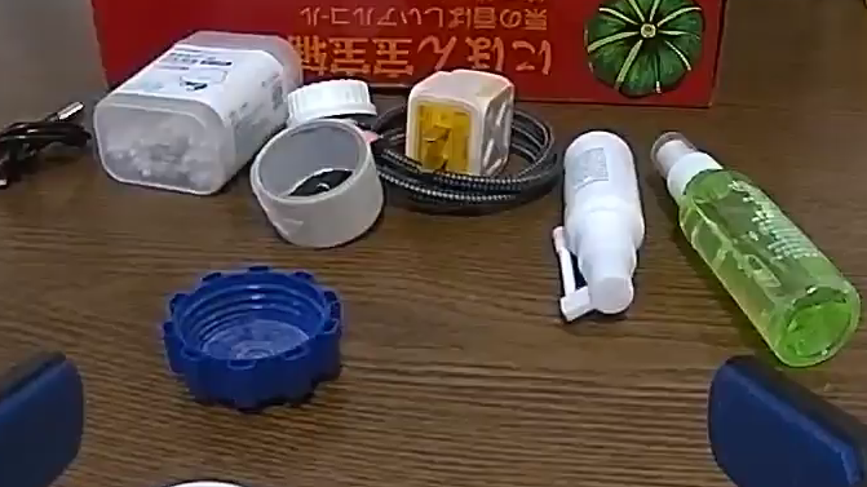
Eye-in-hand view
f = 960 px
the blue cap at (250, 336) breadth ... 5.3 centimetres.
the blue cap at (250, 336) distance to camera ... 29.7 centimetres.
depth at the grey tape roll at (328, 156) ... 38.5 centimetres.
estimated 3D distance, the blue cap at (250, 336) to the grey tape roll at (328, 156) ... 10.5 centimetres.
